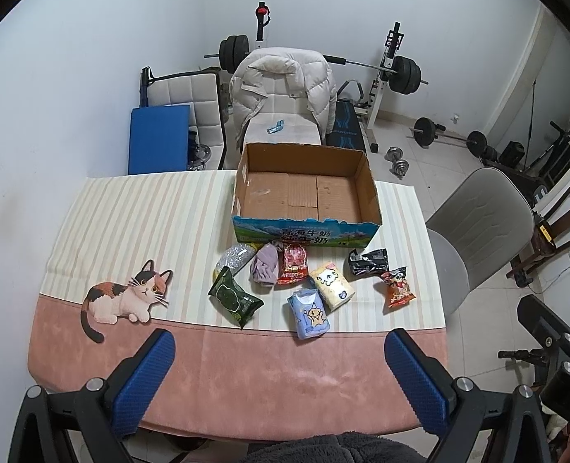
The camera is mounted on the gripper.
1. Which object, the spot at 292,132 or the cardboard box at 306,200, has more distance to the camera? Tell me briefly.
The farther one is the spot at 292,132.
2. Distance of the spot at 261,240 from camera < 39 cm?
no
3. Quick one: depth of the spot at 188,186? Give it in cm. Tell me briefly.
About 71.3 cm from the camera.
4. Depth estimate for the spot at 487,247, please. Give it in cm. Tell me briefly.
The camera is 82.1 cm from the spot at 487,247.
5. Does the gap between the lens and the spot at 376,170 exceed 80 cm?
yes
6. Which is at a greater distance from the camera, the spot at 434,428 or the spot at 231,89? Tell me briefly.
The spot at 231,89, I'd say.
